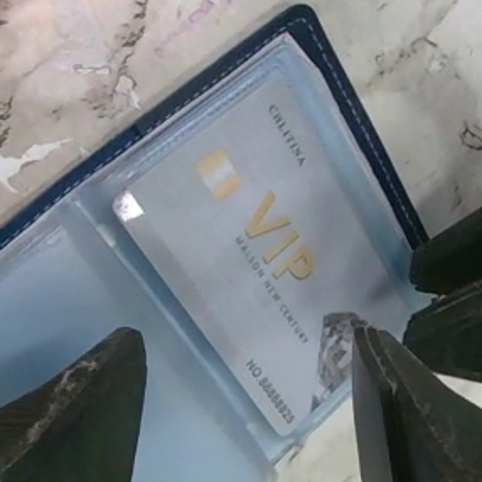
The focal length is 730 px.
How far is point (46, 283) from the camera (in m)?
0.17
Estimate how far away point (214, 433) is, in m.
0.19
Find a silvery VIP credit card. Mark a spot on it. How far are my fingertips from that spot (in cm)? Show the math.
Where the fingertips would meet: pixel (250, 345), depth ~ 14.9 cm
Silvery VIP credit card: pixel (236, 218), depth ~ 18.8 cm
Forward = object depth - fingertip depth = 18.8 - 14.9 = 3.9 cm
Right of the fingertips ~ -0.6 cm
Down from the fingertips ~ -2.8 cm
Straight-line distance = sqrt(forward**2 + right**2 + down**2) = sqrt(3.9**2 + (-0.6)**2 + (-2.8)**2) = 4.8 cm
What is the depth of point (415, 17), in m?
0.22
